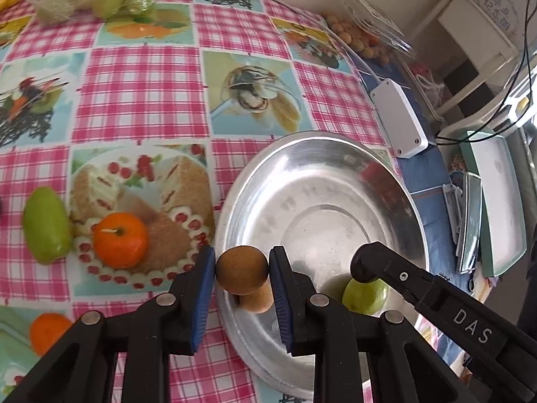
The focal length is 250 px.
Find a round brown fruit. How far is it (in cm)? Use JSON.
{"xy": [242, 269], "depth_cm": 11.2}
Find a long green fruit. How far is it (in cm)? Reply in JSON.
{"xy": [47, 230], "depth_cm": 12.0}
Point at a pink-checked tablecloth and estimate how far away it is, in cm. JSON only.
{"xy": [145, 90], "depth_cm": 21.2}
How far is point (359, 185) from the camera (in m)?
0.245
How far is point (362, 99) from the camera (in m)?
0.319
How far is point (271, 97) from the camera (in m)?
0.258
